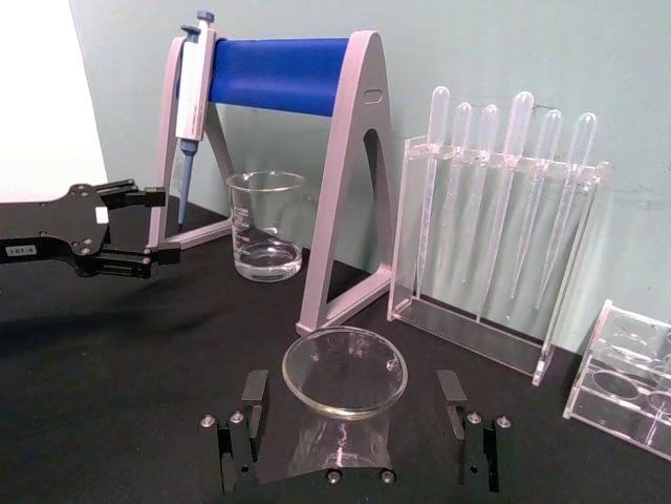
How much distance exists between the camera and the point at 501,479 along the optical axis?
11.9 centimetres

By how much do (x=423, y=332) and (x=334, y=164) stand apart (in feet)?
0.62

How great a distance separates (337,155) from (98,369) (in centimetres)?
27.7

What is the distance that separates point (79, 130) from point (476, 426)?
41.91 inches

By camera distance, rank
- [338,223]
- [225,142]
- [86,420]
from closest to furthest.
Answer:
1. [86,420]
2. [338,223]
3. [225,142]

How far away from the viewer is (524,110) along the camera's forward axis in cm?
30.6

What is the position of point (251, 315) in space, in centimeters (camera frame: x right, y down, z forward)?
(-8.6, 6.7, 43.8)

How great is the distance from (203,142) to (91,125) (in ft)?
1.49

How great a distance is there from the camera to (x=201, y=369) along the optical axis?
0.36 m

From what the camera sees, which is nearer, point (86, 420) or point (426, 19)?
point (86, 420)

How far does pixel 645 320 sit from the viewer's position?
33.5 centimetres

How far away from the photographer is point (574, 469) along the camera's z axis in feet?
0.91

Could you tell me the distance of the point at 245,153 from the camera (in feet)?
2.07

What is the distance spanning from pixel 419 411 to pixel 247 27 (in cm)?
51.3

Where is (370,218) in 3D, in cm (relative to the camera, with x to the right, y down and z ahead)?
(4.7, -4.1, 51.1)

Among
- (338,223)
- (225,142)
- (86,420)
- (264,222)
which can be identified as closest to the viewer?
(86,420)

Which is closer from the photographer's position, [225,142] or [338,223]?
[338,223]

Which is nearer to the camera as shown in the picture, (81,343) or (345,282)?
(81,343)

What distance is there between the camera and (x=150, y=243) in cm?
55.5

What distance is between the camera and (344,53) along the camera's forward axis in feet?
1.16

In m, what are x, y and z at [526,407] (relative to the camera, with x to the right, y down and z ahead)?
(0.155, 0.124, 0.327)

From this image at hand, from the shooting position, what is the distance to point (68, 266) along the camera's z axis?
1.709 ft

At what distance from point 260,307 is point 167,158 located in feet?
0.76
